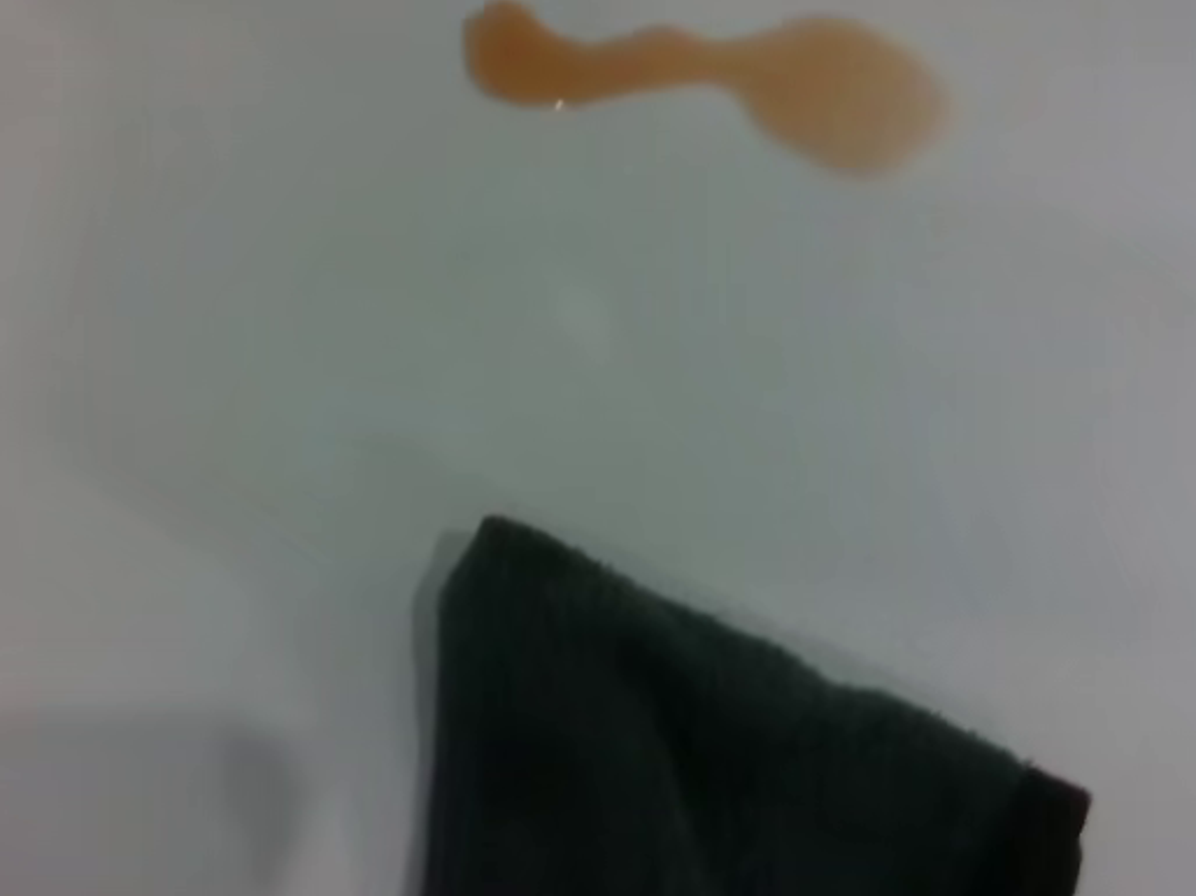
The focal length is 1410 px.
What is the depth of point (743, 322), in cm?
24.1
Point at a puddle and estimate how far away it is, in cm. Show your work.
Location: (717, 77)
Edges: (465, 18), (944, 115)
Size in the image = √((944 − 465)² + (115 − 18)²) = 489 px
Physical size ≈ 9.2 cm
Depth = focal length × physical size / size in the image = 1410 × 9.2 / 489 = 26.5 cm
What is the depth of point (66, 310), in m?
0.214
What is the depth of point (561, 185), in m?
0.243
